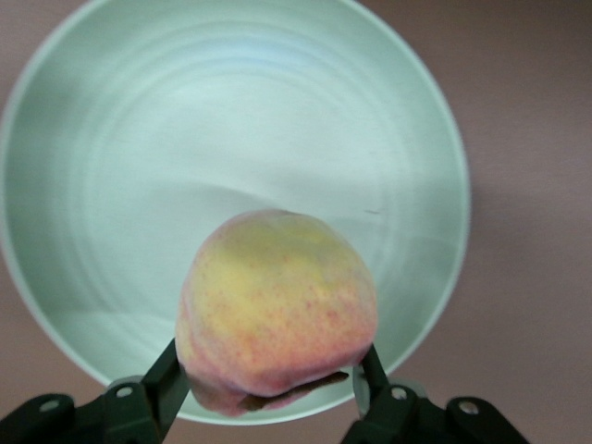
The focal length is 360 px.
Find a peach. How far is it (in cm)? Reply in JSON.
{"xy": [278, 314], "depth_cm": 10.7}
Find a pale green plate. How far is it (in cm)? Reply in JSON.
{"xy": [161, 119], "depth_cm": 18.5}
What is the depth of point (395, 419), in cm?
9.8
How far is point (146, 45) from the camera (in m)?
0.172
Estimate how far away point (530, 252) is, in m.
0.205
